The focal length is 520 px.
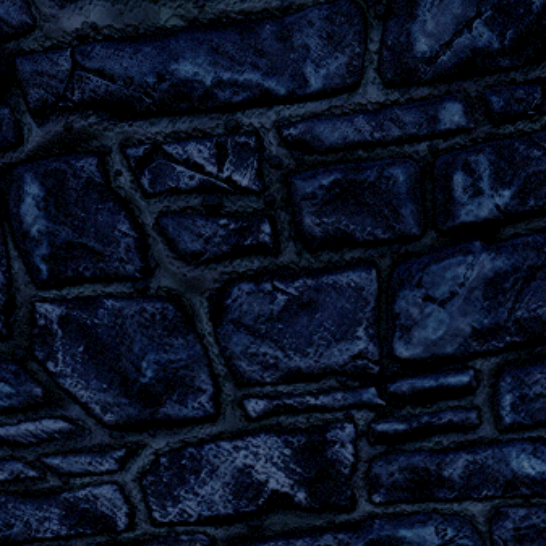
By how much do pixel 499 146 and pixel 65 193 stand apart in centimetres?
175

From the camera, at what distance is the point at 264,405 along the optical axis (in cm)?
261

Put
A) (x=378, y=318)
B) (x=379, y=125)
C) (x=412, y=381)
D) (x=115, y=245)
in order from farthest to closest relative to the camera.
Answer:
(x=412, y=381) → (x=378, y=318) → (x=115, y=245) → (x=379, y=125)

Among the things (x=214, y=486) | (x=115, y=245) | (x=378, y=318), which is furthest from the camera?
(x=214, y=486)

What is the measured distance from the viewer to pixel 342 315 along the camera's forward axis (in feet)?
7.81

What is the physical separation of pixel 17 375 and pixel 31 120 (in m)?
1.24

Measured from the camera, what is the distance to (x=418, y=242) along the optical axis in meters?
2.22

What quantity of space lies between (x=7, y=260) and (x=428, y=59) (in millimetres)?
1915

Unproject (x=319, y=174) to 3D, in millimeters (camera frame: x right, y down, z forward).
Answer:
(186, -408, 2061)

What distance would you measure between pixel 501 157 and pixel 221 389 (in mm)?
1595

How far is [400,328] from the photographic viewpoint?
7.94 ft

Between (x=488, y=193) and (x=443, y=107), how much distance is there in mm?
411

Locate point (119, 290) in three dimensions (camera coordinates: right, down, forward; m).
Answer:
(-0.68, 0.06, 2.29)

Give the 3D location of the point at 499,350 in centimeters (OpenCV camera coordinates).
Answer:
(100, 32, 249)

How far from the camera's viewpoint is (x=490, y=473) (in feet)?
9.32

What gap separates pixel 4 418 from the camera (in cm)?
262

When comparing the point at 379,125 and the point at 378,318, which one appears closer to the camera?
the point at 379,125

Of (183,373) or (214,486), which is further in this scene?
(214,486)

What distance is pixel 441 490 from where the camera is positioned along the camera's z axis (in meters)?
2.89

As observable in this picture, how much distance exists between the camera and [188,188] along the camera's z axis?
81.6 inches

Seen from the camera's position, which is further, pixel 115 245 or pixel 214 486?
pixel 214 486

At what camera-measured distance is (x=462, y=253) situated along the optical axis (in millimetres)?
2250

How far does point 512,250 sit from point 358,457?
1.26m
